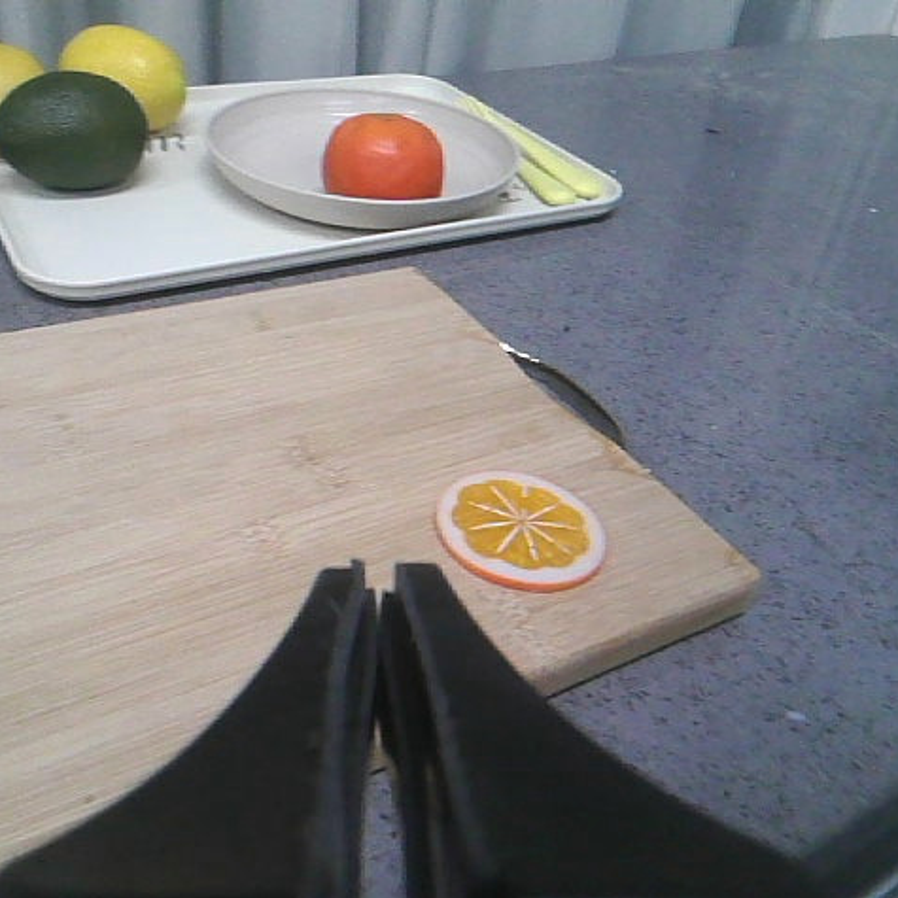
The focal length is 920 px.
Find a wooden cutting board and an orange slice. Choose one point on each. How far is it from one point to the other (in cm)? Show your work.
Wooden cutting board: at (114, 513), depth ≈ 31.2 cm
Orange slice: at (522, 532), depth ≈ 31.5 cm
Difference across the image ≈ 13.8 cm
Depth difference = 31.5 − 31.2 = 0.3 cm
Distance = √(difference across the image² + depth difference²) = √(13.8² + 0.3²) = 13.8 cm
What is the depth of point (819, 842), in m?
0.256
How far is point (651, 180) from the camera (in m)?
0.656
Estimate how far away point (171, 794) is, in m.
0.069
